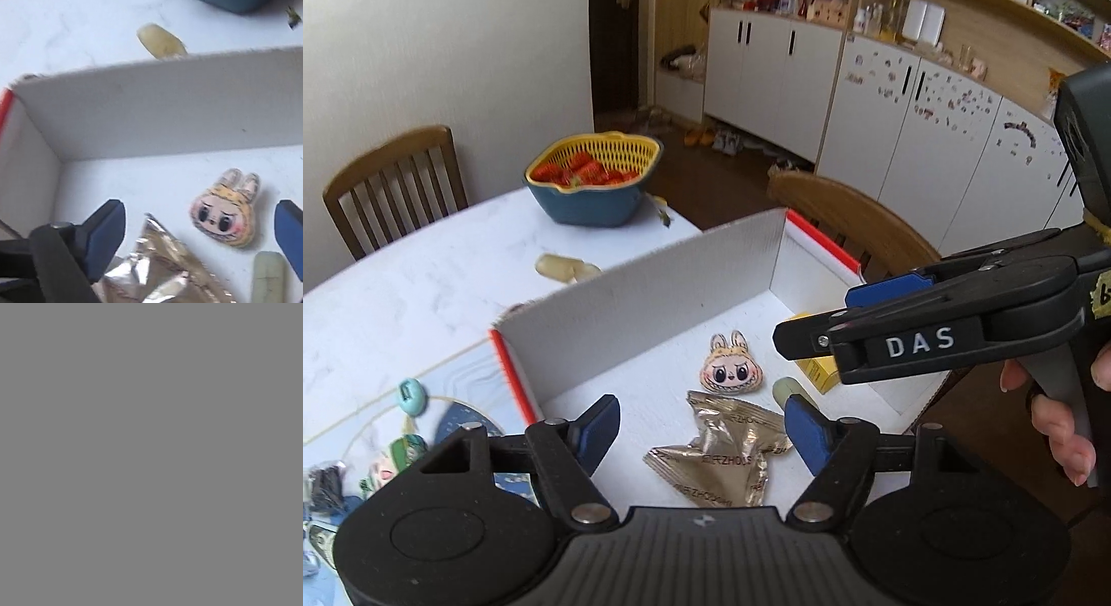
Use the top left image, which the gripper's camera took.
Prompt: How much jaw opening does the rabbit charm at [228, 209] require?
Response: 4.6 centimeters.

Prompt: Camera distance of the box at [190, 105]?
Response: 30.4 centimeters.

